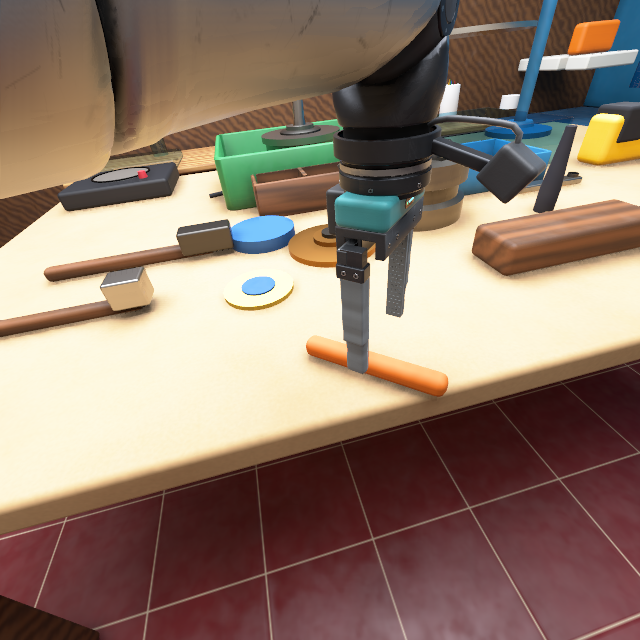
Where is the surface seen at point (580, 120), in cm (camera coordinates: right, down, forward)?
(149.3, -114.3, 184.6)

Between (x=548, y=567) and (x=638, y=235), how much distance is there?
81.8cm

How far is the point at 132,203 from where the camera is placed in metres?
1.07

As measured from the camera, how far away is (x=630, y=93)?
1.95 m

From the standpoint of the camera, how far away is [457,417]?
3.855 ft

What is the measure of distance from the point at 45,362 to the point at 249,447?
0.35 m

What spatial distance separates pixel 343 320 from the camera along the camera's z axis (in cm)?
25.6

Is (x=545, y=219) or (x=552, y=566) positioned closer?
(x=545, y=219)

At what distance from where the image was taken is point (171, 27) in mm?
65

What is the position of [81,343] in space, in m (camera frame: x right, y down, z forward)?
(-0.368, 0.036, 0.497)

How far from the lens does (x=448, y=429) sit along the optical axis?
3.742 feet

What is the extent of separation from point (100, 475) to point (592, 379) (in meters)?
1.59

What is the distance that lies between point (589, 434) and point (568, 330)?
94.5 centimetres

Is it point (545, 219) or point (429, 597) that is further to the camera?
point (429, 597)

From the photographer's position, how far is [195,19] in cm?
6.9

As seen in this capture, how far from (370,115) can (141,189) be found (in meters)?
1.11

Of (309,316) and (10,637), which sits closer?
(309,316)

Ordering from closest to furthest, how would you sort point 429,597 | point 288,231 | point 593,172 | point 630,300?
point 630,300, point 288,231, point 429,597, point 593,172

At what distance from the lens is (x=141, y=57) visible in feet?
0.21

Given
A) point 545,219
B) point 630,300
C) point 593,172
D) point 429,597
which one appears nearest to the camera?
point 630,300

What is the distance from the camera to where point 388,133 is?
0.19 m

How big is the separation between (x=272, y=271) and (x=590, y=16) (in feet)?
8.99

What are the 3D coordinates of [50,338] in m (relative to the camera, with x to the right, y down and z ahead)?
(-0.430, 0.030, 0.514)
